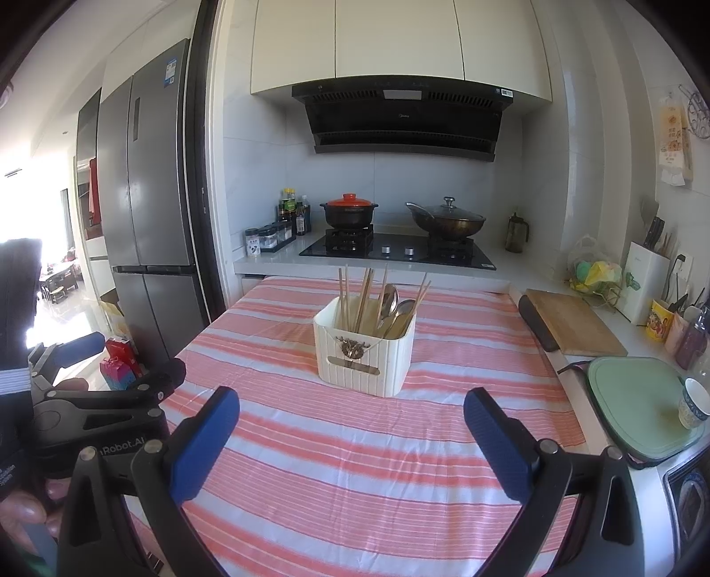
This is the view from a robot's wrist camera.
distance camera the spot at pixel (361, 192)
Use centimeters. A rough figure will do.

134 centimeters

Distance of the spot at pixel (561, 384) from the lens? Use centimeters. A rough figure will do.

44 centimeters

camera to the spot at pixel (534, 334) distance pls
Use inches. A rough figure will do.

24 inches

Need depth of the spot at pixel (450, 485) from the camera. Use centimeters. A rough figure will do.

30 centimeters

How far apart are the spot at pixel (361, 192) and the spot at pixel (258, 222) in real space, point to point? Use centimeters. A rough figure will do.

56 centimeters

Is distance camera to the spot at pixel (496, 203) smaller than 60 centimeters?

no

